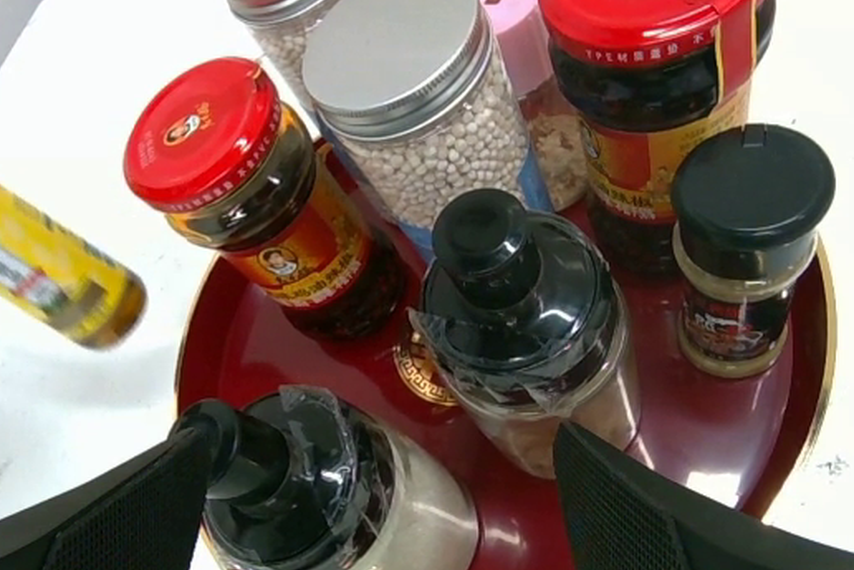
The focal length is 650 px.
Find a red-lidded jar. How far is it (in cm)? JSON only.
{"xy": [220, 158], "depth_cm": 22.1}
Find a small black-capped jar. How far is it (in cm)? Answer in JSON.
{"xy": [753, 191], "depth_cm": 17.6}
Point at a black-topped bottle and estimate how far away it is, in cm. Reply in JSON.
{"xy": [326, 506], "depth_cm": 18.2}
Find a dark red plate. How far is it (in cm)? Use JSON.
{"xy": [727, 439], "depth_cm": 25.3}
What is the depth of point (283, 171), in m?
0.24
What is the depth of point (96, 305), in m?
0.29
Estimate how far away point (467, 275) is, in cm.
16.4
